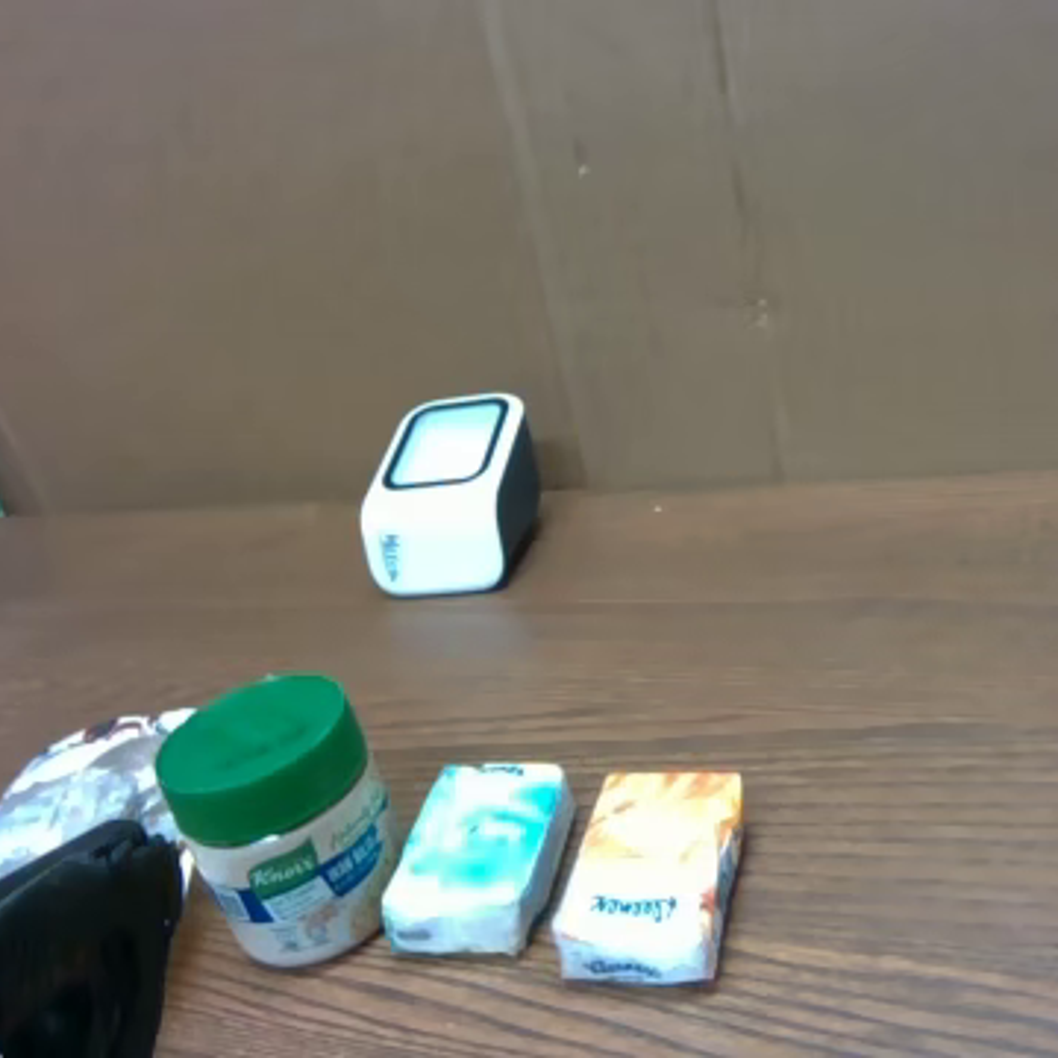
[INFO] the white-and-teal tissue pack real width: 5.5 centimeters
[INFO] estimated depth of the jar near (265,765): 31.0 centimeters
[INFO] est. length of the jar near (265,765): 10.1 centimeters
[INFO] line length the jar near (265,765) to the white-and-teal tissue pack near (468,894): 8.0 centimeters
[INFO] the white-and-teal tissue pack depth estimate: 32.3 centimeters
